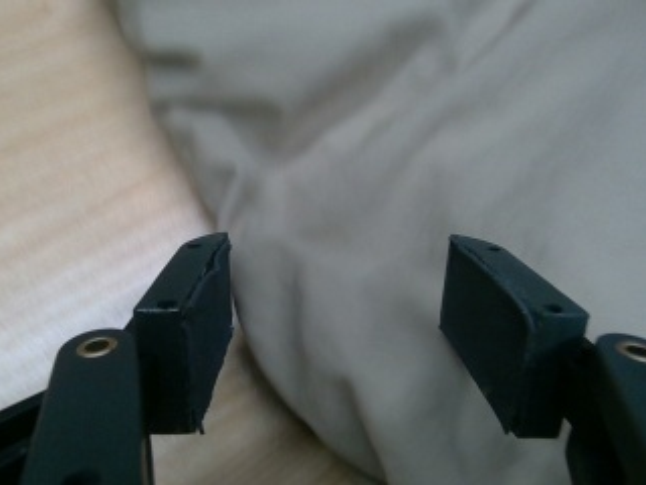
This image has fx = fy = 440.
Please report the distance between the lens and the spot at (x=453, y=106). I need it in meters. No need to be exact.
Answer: Looks like 0.16 m.
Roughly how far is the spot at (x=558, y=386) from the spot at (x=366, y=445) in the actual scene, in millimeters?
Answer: I get 38 mm.
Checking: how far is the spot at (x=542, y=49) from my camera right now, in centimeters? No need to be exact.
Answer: 18 cm or so.
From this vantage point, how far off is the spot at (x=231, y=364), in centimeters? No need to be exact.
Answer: Approximately 10 cm.
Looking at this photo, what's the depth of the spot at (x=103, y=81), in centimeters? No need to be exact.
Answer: Approximately 15 cm.
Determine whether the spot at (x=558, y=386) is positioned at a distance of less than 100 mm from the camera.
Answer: yes
